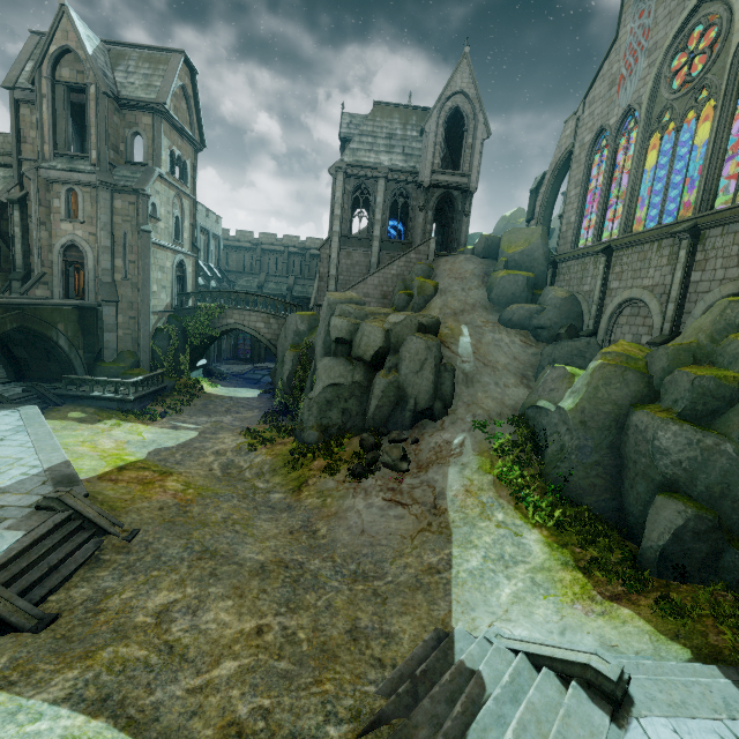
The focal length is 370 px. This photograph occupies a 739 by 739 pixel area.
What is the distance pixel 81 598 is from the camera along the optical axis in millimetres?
8258

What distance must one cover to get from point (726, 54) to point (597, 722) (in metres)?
22.2

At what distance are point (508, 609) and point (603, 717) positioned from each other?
3.18 m

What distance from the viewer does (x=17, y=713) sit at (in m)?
5.61

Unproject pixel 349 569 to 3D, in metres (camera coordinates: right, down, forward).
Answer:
(-0.59, 5.82, 10.74)

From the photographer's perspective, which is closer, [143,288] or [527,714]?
[527,714]

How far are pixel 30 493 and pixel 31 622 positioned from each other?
4.60 metres

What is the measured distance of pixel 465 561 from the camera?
10.6 m

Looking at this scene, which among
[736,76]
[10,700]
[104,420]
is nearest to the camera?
[10,700]

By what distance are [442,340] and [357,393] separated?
5292mm

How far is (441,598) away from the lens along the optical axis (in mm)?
9430

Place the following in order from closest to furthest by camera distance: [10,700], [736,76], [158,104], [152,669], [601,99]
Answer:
[10,700] < [152,669] < [736,76] < [601,99] < [158,104]

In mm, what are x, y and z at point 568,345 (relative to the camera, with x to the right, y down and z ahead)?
(9383, -1115, 17406)

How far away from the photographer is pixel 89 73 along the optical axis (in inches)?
867

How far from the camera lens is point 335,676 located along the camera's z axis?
23.6 feet

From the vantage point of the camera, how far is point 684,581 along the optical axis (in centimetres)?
907

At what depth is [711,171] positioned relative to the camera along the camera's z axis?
1427cm

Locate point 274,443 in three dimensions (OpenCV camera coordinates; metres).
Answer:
(-4.83, 3.78, 18.73)

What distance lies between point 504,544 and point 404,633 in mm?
4319

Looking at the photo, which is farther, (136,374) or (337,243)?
(337,243)

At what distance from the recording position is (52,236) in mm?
23438

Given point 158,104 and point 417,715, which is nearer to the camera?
point 417,715

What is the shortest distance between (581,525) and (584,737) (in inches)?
260
